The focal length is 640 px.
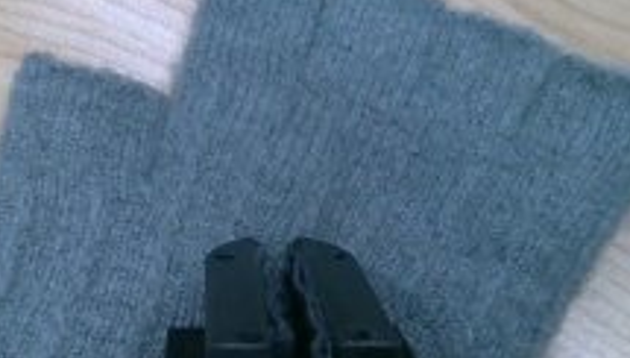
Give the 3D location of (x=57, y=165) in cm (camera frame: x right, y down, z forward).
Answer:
(-4.2, -0.2, 10.0)

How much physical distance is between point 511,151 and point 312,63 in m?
0.036

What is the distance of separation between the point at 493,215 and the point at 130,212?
5.7 centimetres

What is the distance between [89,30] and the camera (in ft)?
0.435

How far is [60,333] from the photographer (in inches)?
3.53

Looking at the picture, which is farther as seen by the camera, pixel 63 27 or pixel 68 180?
pixel 63 27

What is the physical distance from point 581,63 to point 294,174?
0.169ft

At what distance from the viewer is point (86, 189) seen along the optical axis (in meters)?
0.098

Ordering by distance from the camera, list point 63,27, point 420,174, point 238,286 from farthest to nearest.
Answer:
point 63,27 → point 420,174 → point 238,286

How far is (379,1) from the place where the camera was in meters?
0.122

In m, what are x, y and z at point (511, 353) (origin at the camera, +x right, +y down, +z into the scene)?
(0.030, 0.027, 0.100)

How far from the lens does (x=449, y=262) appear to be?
102 mm

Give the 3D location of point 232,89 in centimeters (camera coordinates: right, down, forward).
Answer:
(-1.5, -1.5, 11.2)

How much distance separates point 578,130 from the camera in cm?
11.0

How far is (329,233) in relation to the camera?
104mm

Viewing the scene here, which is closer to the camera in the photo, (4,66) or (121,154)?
(121,154)

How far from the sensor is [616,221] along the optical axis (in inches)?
4.71

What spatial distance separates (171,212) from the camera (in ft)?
0.330

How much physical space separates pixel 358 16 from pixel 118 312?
0.222ft

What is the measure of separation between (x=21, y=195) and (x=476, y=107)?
7.6 cm

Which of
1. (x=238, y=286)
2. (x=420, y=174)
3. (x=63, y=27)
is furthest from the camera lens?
(x=63, y=27)

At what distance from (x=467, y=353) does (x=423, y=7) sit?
6.6 centimetres

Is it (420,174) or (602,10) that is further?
(602,10)
